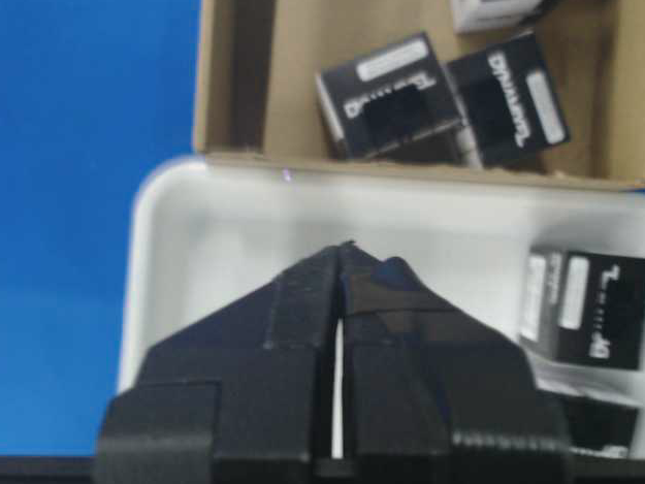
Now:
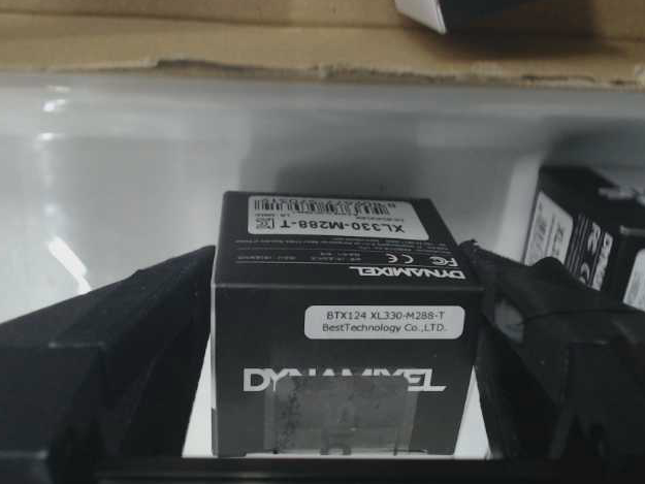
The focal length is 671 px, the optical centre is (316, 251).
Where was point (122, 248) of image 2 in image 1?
hidden
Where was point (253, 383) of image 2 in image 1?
moved
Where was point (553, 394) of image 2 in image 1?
on the gripper
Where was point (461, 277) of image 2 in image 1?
moved
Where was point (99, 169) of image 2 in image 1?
[312, 236]
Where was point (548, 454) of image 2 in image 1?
on the gripper
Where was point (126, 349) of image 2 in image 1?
on the gripper
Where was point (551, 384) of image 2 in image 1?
on the gripper
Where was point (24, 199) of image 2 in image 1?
[273, 250]
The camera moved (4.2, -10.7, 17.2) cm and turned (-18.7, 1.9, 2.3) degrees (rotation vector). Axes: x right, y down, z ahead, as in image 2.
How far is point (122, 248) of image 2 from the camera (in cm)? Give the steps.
In image 1: hidden, so can't triangulate
Depth by eye ≈ 19.6 cm
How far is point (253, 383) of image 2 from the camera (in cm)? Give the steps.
In image 1: it moved, so can't triangulate
Depth by eye ≈ 13.9 cm
